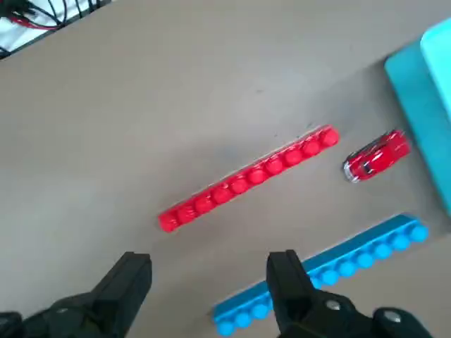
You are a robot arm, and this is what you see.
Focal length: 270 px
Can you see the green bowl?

No.

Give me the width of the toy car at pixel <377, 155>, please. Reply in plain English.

Measured across, the toy car at pixel <377, 155> comes to 5.0 centimeters.

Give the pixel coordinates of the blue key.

I'd need a view that shows the blue key, and this one doesn't.

